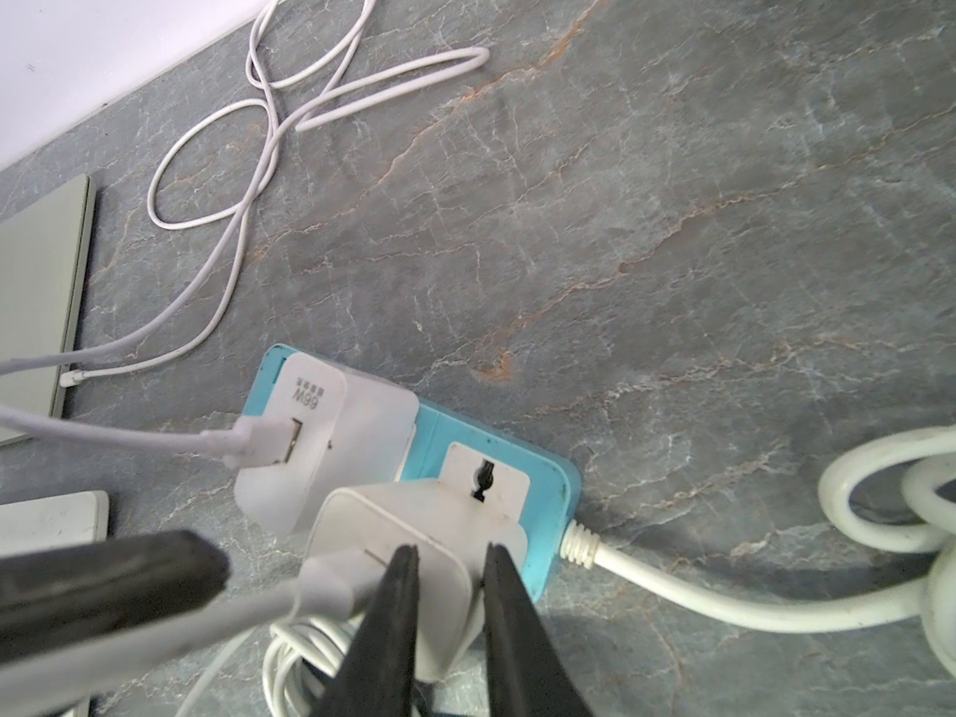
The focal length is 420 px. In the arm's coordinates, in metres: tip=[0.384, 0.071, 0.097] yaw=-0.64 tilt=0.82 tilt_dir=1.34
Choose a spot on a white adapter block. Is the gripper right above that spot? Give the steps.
White adapter block: at (355, 413)
Spot straight below the gripper: (448, 575)
Error right in the image ≈ -0.046 m
Error up in the image ≈ 0.039 m
Image right, in the arm's axes = (cos(yaw), sin(yaw)) = (cos(-0.64), sin(-0.64)) = (0.802, -0.597)
Image up, in the arm's axes = (-sin(yaw), cos(yaw)) = (0.597, 0.802)
Move = error right * image right + error up * image up = -0.046 * (0.802, -0.597) + 0.039 * (0.597, 0.802) = (-0.014, 0.059) m
New position = tip + move = (0.384, 0.071) + (-0.014, 0.059) = (0.370, 0.130) m
Distance to move = sqrt((-0.014)^2 + 0.059^2) = 0.061 m
Lined up (within 0.02 m)? 0.061 >= 0.02, so no
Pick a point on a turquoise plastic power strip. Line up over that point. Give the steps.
Turquoise plastic power strip: at (441, 428)
Spot straight below the gripper: (448, 575)
Error right in the image ≈ -0.025 m
Error up in the image ≈ 0.035 m
Image right, in the arm's axes = (cos(yaw), sin(yaw)) = (cos(-0.64), sin(-0.64)) = (0.802, -0.597)
Image up, in the arm's axes = (-sin(yaw), cos(yaw)) = (0.597, 0.802)
Move = error right * image right + error up * image up = -0.025 * (0.802, -0.597) + 0.035 * (0.597, 0.802) = (0.001, 0.043) m
New position = tip + move = (0.384, 0.071) + (0.001, 0.043) = (0.385, 0.114) m
Distance to move = sqrt(0.001^2 + 0.043^2) = 0.043 m
Already lined up (within 0.02 m)? 0.043 >= 0.02, so no
